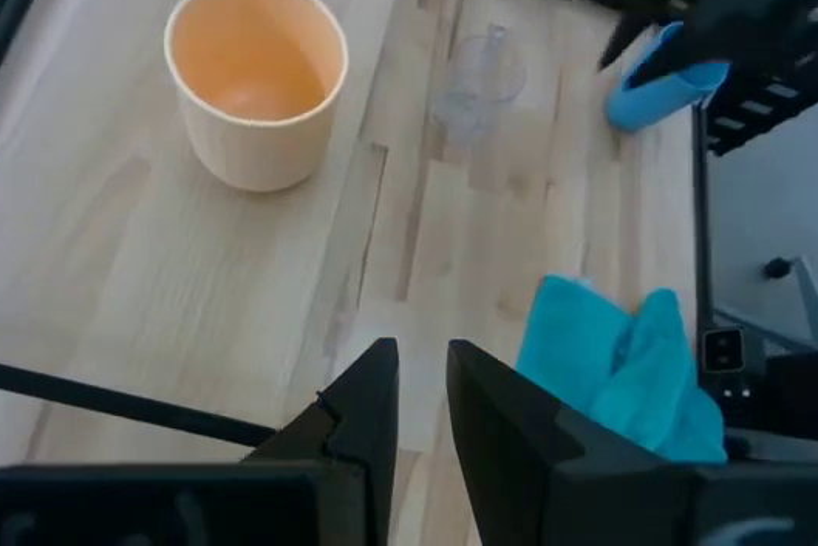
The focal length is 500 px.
Should the arm shift up or down, in the image from its camera, to be aimed at the orange mug? Use a full sentence. -> To point straight at the orange mug, the robot's hand shifts in its camera picture up.
Sideways move to line up with the orange mug, please. Use a full sentence. -> The lateral shift required before the jaws line up with the orange mug is 7.8 cm left.
For alignment with the cloth @ x=606, y=358, would you move the gripper left or right? Use a full sentence. -> Aligning the TCP with the cloth @ x=606, y=358 requires a shift to the right.
